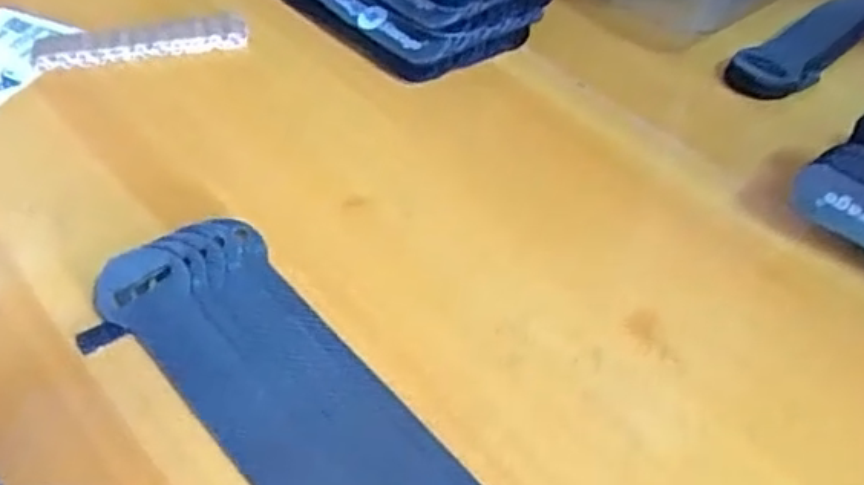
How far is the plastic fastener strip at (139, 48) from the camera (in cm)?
36.8
